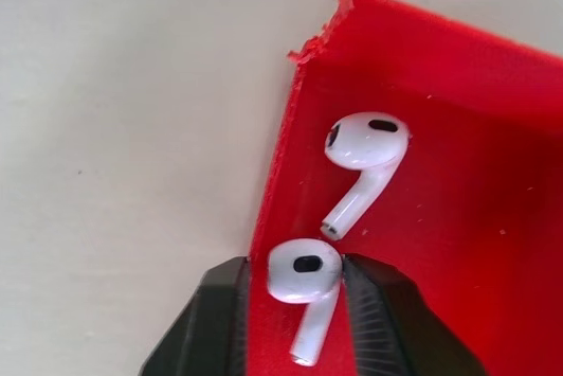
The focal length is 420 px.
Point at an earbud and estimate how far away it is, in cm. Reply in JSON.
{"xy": [304, 266], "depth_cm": 10.3}
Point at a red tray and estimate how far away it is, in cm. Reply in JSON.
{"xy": [494, 246], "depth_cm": 11.3}
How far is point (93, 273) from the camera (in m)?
0.110
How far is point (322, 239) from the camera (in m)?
0.111
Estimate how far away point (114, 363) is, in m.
0.112
